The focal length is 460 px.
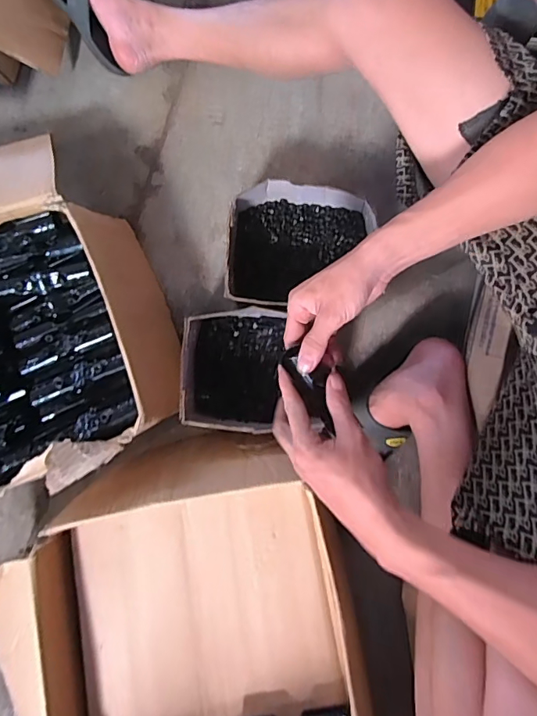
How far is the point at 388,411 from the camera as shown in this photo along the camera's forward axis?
0.60 metres

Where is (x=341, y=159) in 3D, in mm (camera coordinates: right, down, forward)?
(119, -324, 671)

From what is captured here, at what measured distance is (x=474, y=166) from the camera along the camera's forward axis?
37.2 cm

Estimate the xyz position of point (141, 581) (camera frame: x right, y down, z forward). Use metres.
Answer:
(-0.149, 0.247, 0.652)

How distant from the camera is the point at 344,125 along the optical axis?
66.5 centimetres

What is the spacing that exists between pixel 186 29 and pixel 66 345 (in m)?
0.47

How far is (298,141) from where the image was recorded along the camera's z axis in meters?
0.68

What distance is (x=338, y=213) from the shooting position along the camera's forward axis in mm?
648

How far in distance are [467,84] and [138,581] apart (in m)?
0.69

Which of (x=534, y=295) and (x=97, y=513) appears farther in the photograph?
(x=97, y=513)

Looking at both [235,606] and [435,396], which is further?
[235,606]

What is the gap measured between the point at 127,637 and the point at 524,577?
47.4 cm

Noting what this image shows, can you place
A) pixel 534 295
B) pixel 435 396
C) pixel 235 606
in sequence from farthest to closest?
pixel 235 606
pixel 435 396
pixel 534 295

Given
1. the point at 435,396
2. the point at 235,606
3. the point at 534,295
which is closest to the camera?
the point at 534,295

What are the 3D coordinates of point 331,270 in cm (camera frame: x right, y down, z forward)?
(6.3, -9.2, 43.8)

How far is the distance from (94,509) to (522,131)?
0.60m

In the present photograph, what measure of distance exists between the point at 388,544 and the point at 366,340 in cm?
32.8

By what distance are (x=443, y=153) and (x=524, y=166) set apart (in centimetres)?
11.3

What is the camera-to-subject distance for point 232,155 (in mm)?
685

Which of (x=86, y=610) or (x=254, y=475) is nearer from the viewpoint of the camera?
(x=254, y=475)

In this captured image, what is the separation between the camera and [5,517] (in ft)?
2.45

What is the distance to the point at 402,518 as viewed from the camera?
416 mm

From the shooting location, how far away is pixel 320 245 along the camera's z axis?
0.67 metres
